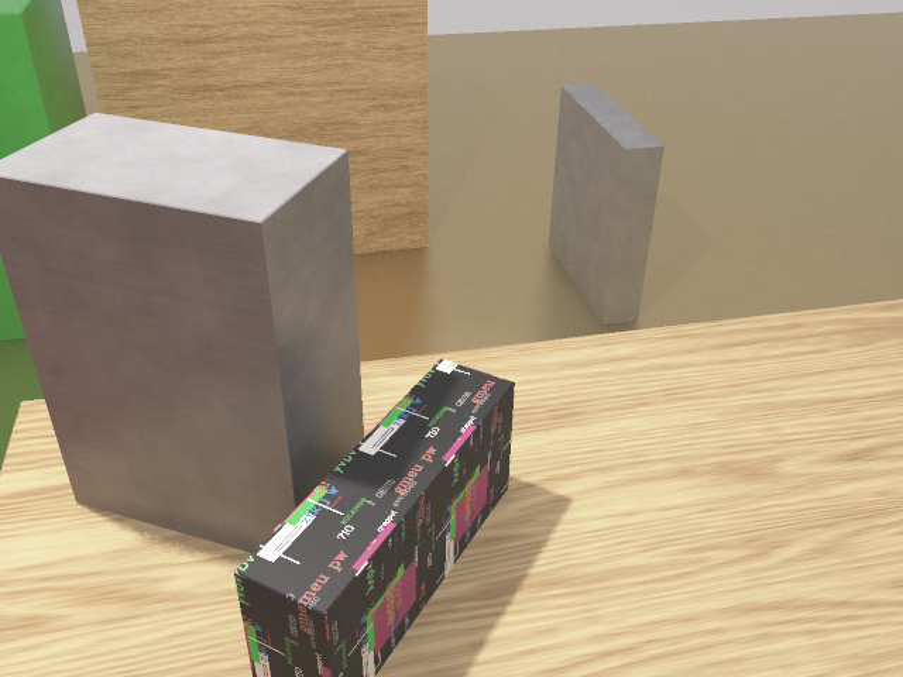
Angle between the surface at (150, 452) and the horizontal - 90 deg
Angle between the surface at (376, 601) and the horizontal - 90 deg
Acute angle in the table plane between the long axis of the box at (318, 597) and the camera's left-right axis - 62 deg
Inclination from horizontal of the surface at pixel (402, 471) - 0 deg
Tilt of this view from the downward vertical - 56 deg
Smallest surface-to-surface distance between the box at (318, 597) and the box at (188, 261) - 3.0cm
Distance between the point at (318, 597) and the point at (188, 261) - 19.1cm
